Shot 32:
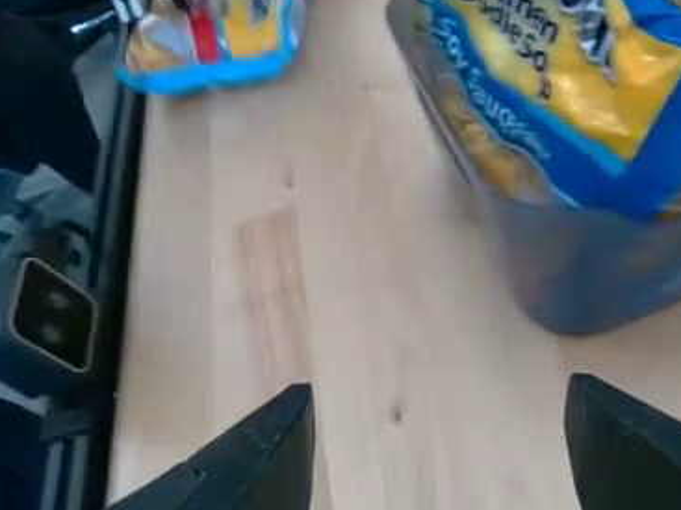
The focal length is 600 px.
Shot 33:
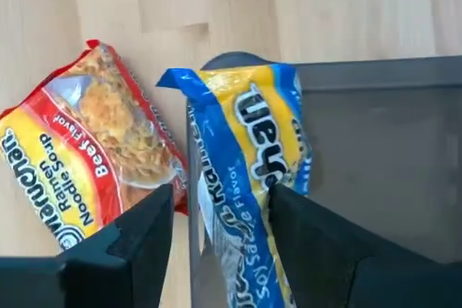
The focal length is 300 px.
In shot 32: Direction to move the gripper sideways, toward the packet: right.
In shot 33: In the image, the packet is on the left.
